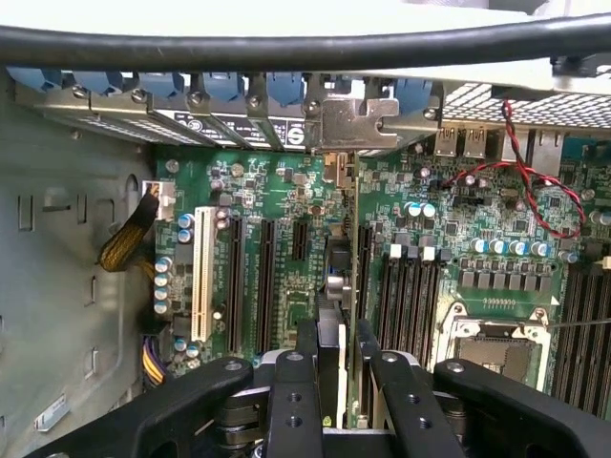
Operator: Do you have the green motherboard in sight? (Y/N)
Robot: Y
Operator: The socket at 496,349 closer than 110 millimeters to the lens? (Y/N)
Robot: N
